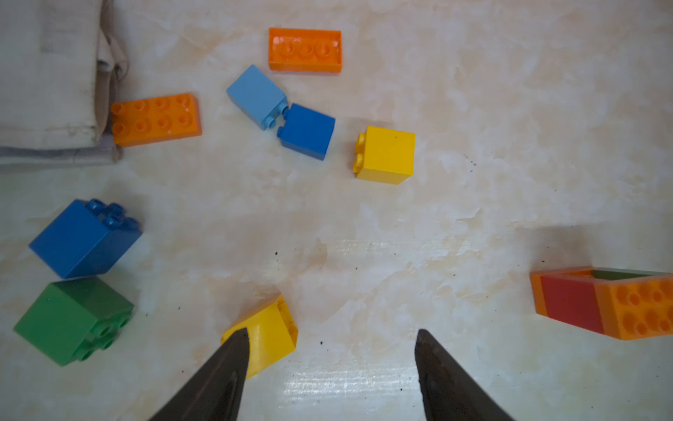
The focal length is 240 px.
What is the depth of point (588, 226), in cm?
21.8
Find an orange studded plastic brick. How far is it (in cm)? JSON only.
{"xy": [160, 119], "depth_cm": 18.8}
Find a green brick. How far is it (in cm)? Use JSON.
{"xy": [73, 320], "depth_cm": 14.9}
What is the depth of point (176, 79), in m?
0.208
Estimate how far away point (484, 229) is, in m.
0.210
